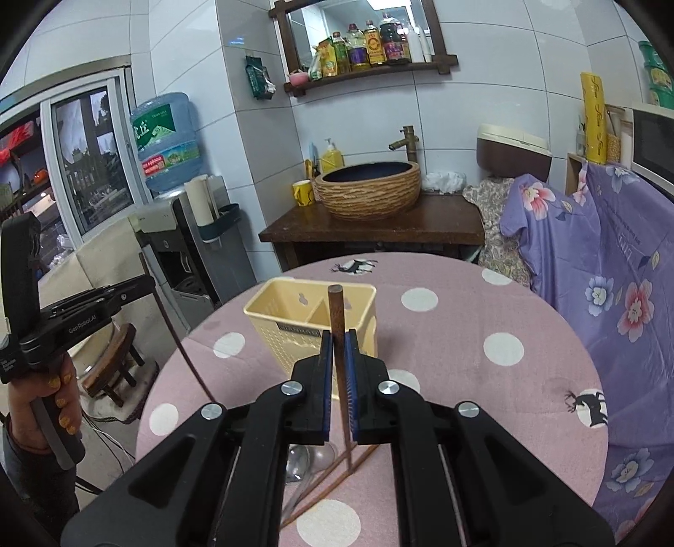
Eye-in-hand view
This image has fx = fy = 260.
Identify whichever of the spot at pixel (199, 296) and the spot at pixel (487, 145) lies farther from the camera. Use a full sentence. Between the spot at pixel (199, 296) and the spot at pixel (487, 145), the more distant from the lens is the spot at pixel (199, 296).
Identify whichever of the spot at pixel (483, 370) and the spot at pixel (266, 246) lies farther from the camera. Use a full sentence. Between the spot at pixel (483, 370) and the spot at pixel (266, 246), the more distant from the lens is the spot at pixel (266, 246).
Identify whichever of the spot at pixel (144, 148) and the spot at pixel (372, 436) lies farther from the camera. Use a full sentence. Between the spot at pixel (144, 148) and the spot at pixel (372, 436), the more distant from the lens is the spot at pixel (144, 148).
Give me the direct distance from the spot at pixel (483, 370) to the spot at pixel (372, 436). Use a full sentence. The spot at pixel (483, 370) and the spot at pixel (372, 436) sit about 330 mm from each other.
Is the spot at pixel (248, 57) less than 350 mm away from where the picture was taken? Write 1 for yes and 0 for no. 0
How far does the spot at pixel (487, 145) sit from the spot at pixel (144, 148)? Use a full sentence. The real-world distance between the spot at pixel (144, 148) and the spot at pixel (487, 145) is approximately 1245 mm.
